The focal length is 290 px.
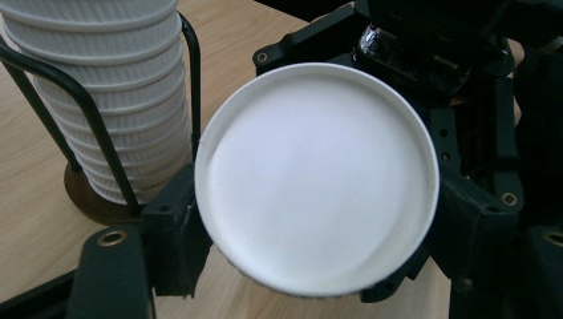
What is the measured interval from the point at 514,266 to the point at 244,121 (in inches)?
2.82

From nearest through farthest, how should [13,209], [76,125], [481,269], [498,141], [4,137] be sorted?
[481,269] < [498,141] < [76,125] < [13,209] < [4,137]

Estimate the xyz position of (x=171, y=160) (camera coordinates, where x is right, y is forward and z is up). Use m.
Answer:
(-0.078, 0.203, 0.000)

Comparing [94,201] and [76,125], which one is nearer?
[76,125]

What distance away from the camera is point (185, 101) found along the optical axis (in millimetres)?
191

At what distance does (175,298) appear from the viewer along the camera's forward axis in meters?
0.189

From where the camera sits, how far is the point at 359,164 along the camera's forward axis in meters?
0.075

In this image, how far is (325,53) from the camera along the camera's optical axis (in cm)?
15.0

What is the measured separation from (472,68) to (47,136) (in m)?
0.317

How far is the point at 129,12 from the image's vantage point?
0.122 meters

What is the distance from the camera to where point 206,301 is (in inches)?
7.52

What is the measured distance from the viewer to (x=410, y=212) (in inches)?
2.78

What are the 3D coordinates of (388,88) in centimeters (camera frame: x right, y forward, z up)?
(2.8, 7.5, 1.9)

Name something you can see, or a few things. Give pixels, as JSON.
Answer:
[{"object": "black wire holder", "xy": [98, 133]}]

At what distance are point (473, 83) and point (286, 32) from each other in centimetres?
38.5

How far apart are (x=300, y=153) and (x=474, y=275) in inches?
2.03

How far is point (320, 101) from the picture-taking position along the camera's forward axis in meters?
0.078

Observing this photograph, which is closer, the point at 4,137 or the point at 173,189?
the point at 173,189
